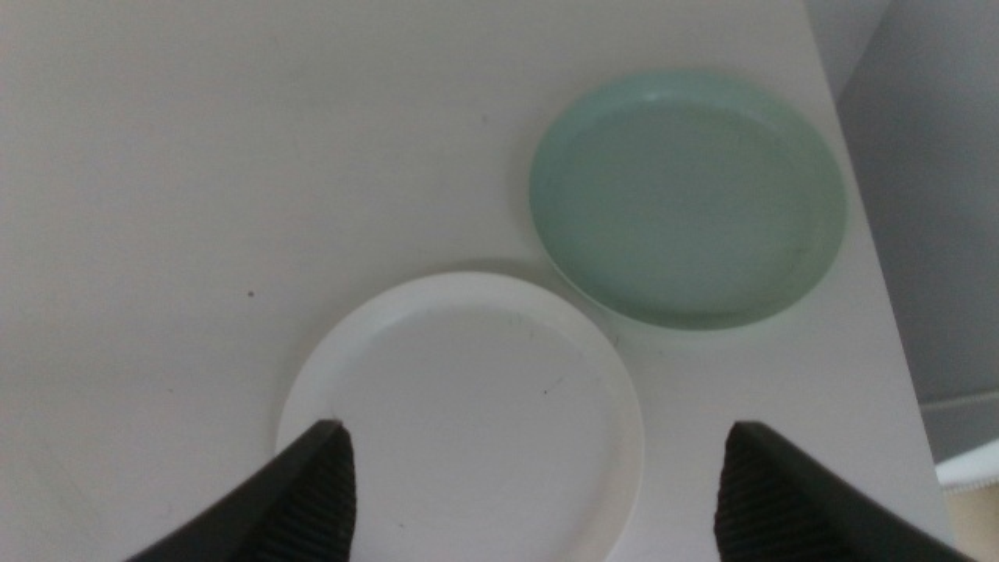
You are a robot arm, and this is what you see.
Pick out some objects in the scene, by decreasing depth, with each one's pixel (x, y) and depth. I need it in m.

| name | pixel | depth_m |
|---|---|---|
| green plate | [682, 199] | 0.435 |
| white plate | [486, 416] | 0.378 |

